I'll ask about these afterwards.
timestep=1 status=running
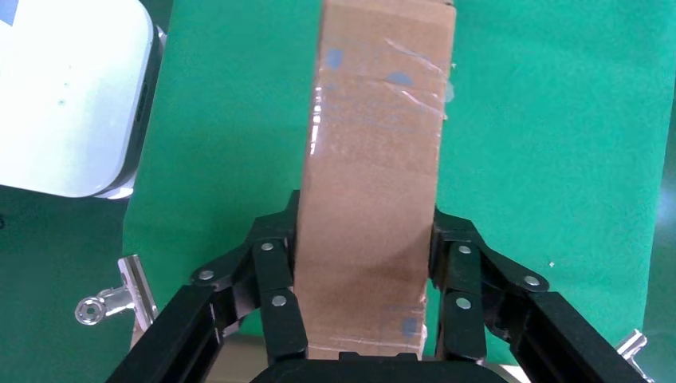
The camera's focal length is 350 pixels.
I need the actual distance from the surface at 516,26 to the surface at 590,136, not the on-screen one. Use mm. 136
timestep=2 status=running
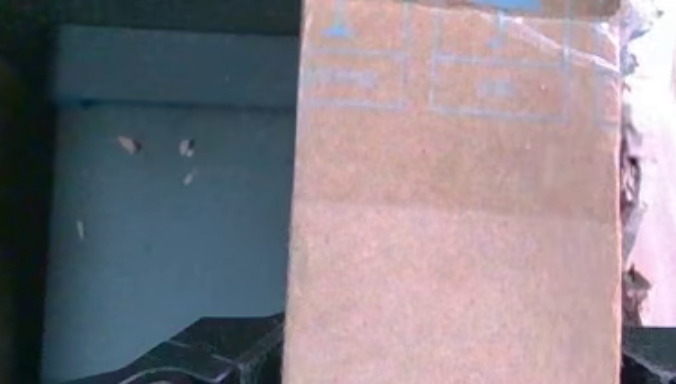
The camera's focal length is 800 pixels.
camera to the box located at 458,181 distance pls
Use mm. 117
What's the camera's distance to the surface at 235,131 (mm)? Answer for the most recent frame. 450
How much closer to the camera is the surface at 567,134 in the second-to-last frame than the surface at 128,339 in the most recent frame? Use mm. 89
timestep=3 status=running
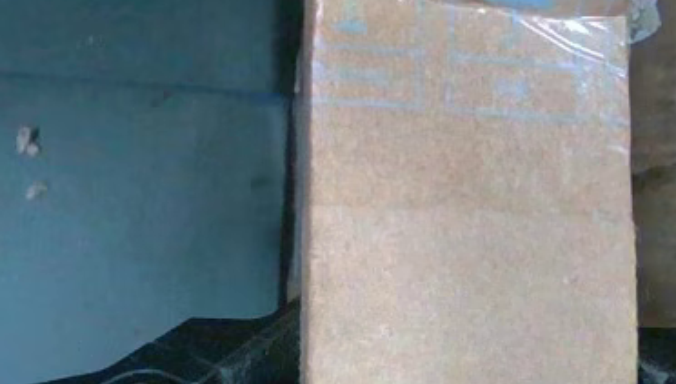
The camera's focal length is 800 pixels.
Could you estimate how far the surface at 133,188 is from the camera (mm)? 292
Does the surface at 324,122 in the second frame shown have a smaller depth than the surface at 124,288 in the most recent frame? yes
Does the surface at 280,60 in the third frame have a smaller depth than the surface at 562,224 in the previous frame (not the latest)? no
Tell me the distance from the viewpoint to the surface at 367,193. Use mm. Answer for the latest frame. 117
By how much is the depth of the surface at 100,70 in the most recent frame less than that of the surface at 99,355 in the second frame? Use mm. 161
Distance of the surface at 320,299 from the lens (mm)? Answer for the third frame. 115
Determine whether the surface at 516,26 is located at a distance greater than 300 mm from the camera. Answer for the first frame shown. yes
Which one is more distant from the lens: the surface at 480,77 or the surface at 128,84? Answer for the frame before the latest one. surface at 128,84
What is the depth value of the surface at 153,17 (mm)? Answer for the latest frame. 282
